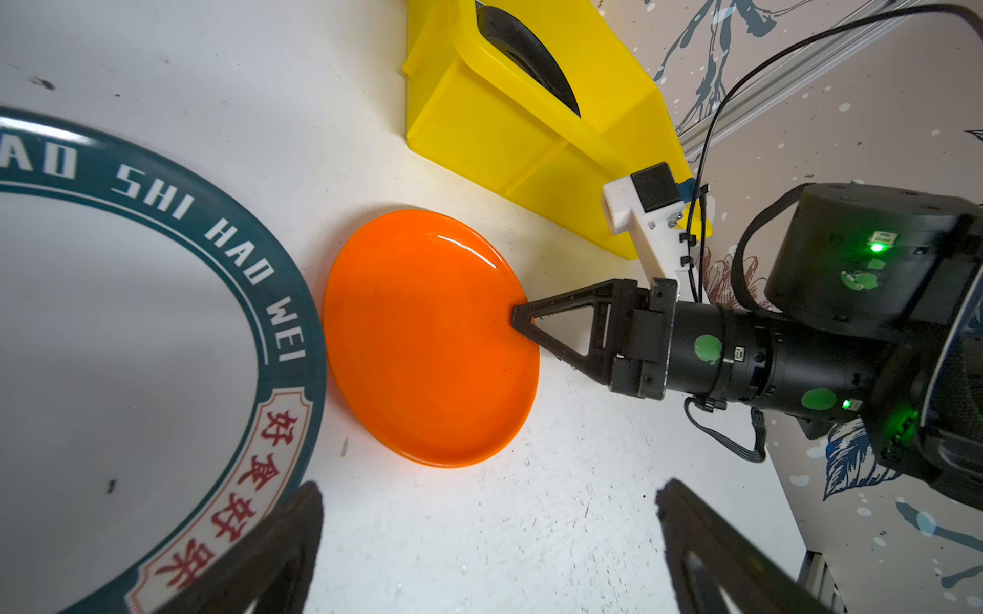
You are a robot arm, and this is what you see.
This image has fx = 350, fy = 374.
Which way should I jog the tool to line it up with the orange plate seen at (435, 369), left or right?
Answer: Left, that's it.
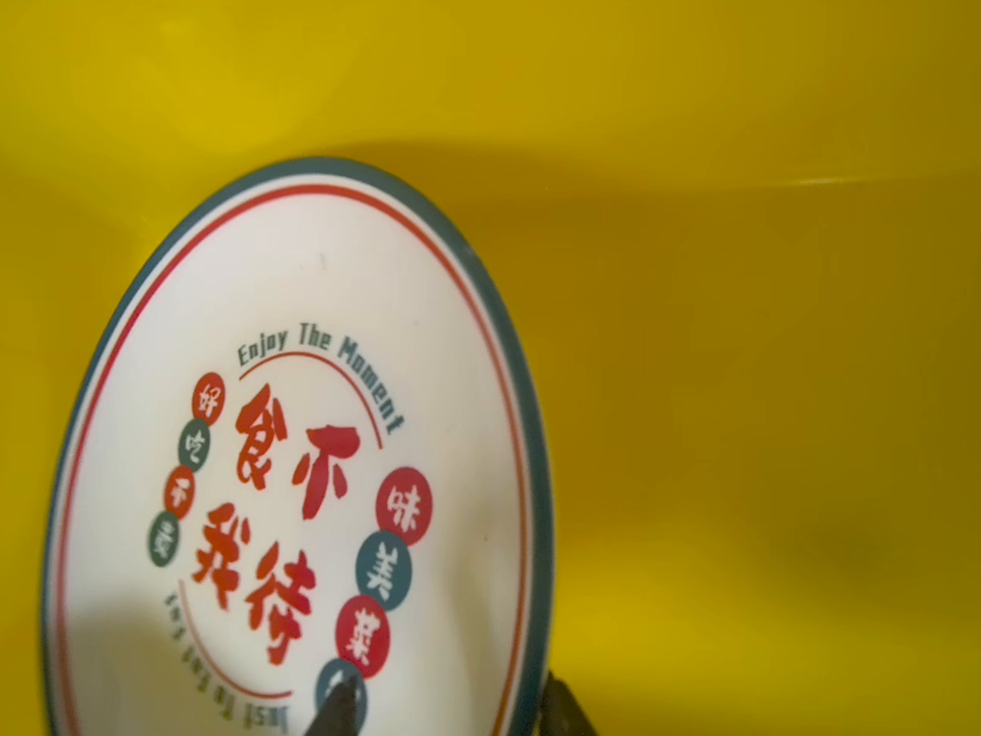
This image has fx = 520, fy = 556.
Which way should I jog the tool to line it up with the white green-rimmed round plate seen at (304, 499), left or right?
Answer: Left, that's it.
